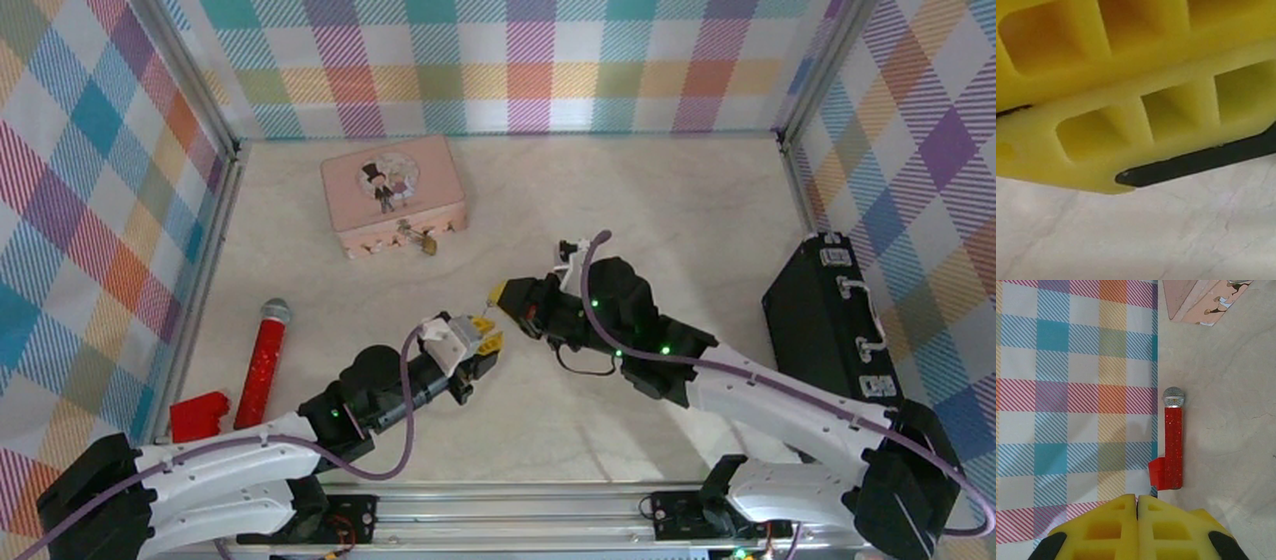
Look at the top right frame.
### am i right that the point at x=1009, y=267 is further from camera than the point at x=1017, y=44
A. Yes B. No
A. Yes

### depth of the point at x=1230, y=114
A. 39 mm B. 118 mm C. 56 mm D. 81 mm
D. 81 mm

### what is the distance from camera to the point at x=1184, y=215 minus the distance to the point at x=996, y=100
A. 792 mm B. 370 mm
B. 370 mm

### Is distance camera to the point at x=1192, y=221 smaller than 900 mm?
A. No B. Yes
B. Yes

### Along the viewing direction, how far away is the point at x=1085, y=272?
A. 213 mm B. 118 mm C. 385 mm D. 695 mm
C. 385 mm

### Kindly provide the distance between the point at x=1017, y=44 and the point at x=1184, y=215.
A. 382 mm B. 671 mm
A. 382 mm

